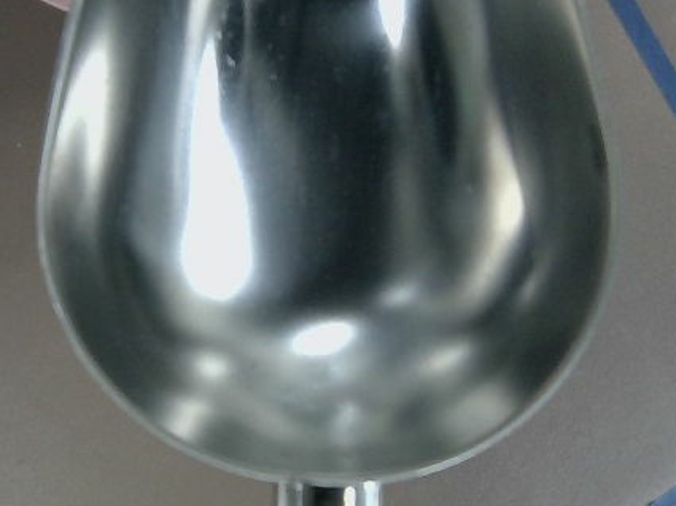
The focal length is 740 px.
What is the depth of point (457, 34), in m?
0.128
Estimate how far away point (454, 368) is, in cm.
12.5
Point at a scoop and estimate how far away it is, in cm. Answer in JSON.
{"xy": [326, 215], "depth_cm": 12.2}
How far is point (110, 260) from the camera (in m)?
0.127
